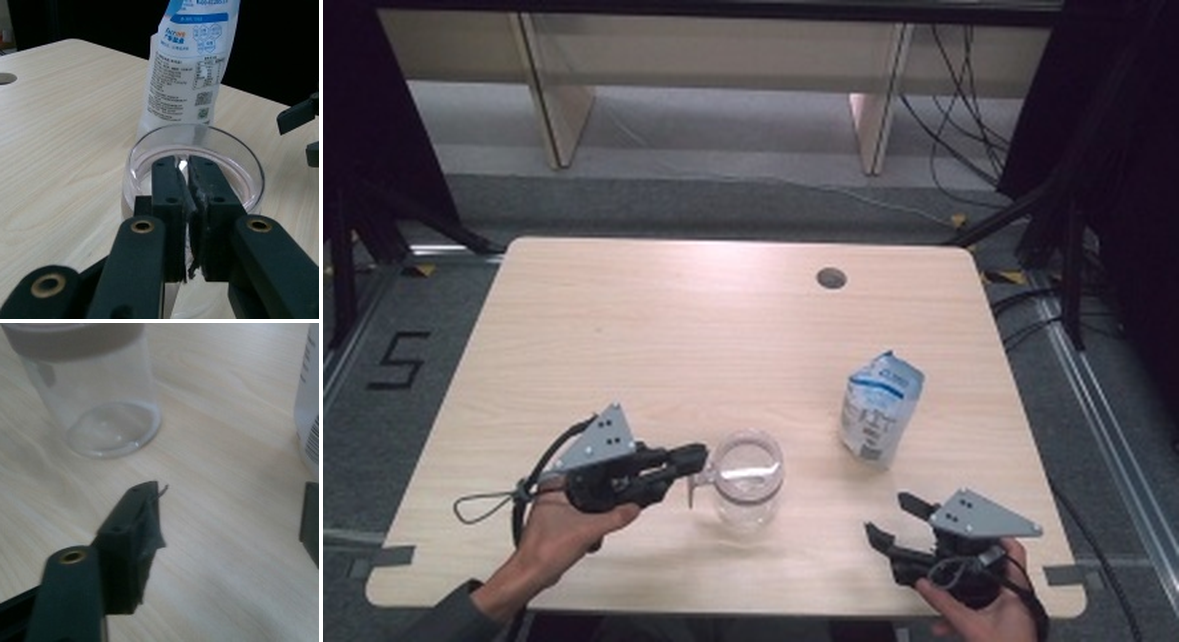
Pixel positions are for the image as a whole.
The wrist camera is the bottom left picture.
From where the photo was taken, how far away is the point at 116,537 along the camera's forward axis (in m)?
0.068

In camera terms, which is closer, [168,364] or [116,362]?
[116,362]

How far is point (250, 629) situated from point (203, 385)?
215mm

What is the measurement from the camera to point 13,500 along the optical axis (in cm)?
21.2

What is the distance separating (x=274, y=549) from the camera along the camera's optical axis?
155 millimetres

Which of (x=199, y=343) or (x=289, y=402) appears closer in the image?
(x=289, y=402)

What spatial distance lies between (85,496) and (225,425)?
0.390 feet

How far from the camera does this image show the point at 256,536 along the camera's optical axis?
16.3 centimetres

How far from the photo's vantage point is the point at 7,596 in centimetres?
16.6

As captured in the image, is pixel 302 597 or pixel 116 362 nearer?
pixel 302 597

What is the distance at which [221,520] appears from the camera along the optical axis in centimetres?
17.4

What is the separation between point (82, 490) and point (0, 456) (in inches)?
3.28

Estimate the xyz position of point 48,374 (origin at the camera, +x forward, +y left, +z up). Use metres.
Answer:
(0.174, 0.062, 0.061)

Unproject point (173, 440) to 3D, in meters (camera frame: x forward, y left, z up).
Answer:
(0.228, -0.012, 0.033)

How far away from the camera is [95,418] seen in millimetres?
196

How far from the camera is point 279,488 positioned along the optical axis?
18.1 centimetres

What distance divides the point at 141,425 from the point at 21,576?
0.120 m
